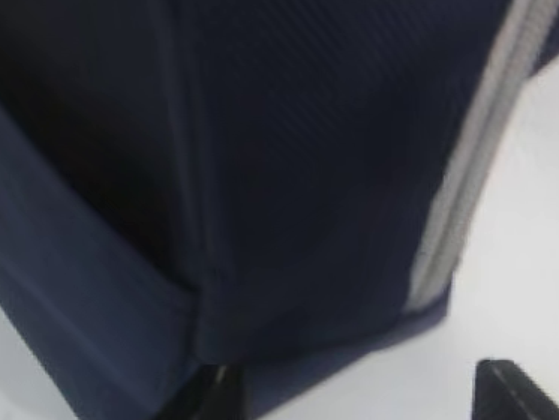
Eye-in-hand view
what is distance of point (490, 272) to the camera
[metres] Roughly 0.329 m.
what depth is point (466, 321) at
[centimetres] Roughly 32.0 cm.
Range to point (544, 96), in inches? Roughly 14.4 in.
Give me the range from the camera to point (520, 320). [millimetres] Roughly 324 mm.
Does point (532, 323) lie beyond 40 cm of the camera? Nope.
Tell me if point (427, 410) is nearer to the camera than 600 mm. Yep.
